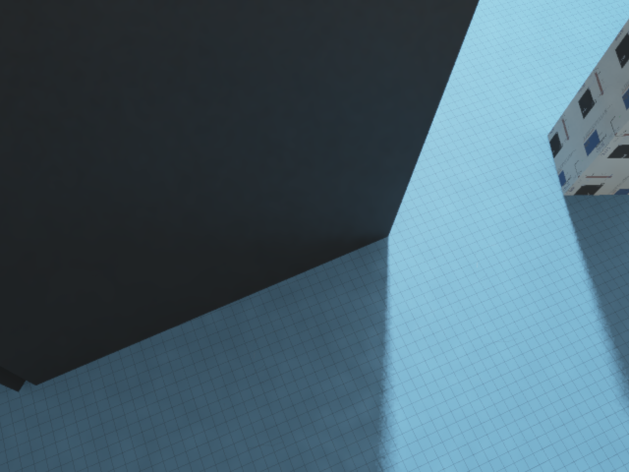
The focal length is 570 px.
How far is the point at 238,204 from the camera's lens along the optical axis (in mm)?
330

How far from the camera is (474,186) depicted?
1.709ft

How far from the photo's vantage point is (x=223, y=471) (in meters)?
0.403

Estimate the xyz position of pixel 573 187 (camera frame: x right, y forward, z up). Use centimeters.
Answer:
(22.9, 50.9, 4.3)

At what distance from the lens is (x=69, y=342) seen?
0.385 meters

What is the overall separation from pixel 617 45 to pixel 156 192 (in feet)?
1.199

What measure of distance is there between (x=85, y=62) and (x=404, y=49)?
148mm

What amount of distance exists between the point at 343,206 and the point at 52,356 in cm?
22.5

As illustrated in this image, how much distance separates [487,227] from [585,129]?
113 millimetres

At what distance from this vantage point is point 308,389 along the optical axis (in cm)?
43.2

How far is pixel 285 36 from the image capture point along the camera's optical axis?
0.232 m

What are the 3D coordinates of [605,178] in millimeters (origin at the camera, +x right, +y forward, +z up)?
(252, 498, 50)

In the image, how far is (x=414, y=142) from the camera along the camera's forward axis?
36.4 centimetres

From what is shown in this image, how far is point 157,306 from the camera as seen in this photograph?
0.400m

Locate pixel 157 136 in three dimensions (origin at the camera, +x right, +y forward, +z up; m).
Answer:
(-0.068, 0.248, 0.043)

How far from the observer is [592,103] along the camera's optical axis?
472 mm
